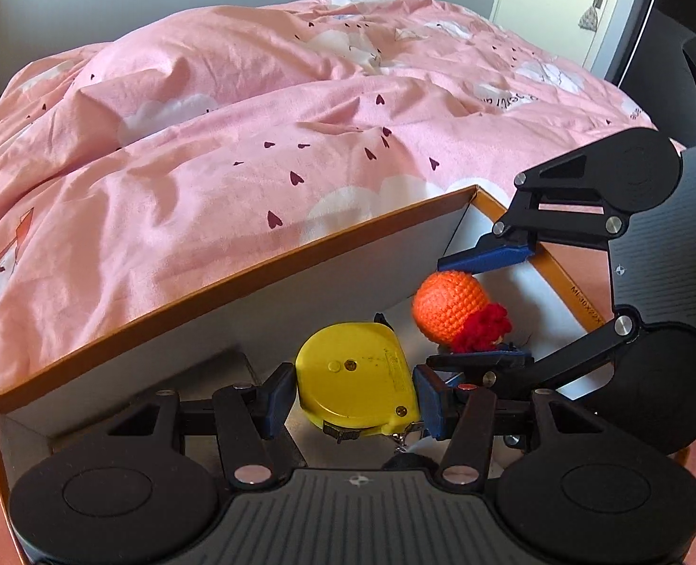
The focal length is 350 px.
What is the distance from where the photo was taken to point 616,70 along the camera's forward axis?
127.4 centimetres

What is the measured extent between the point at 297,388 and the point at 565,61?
1122 millimetres

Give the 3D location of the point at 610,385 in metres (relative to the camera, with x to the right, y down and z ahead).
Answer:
(0.087, 0.034, 0.090)

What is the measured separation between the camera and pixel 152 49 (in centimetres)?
34.1

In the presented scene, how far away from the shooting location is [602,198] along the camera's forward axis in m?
0.114

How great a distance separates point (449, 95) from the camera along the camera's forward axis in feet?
1.355

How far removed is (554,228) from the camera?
13.1 centimetres

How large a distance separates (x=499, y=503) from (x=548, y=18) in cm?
247.8

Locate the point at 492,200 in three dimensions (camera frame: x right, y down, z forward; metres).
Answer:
(0.085, -0.049, 0.194)

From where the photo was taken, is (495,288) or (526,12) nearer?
(495,288)

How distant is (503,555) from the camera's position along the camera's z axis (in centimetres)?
3.8

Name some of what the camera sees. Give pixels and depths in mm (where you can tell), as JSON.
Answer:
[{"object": "orange-rimmed cardboard box", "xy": [214, 288], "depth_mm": 139}, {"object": "yellow tape measure", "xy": [356, 377], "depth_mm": 139}, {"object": "ball", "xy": [446, 307], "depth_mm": 167}, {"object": "rumpled pink duvet", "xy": [214, 136], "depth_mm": 363}, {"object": "white door", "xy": [569, 13]}]

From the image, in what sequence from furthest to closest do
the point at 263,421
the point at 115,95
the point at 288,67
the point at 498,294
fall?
the point at 288,67
the point at 115,95
the point at 498,294
the point at 263,421

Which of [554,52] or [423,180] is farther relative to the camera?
[554,52]

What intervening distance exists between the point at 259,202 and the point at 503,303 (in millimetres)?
191

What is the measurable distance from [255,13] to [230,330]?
546 millimetres

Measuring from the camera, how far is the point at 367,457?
201mm

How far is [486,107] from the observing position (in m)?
0.477
